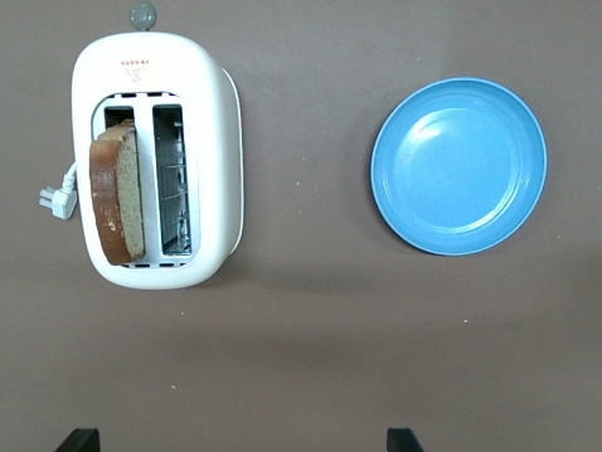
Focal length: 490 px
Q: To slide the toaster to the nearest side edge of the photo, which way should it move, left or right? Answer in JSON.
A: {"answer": "left"}
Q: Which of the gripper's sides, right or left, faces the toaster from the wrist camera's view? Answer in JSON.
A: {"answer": "left"}
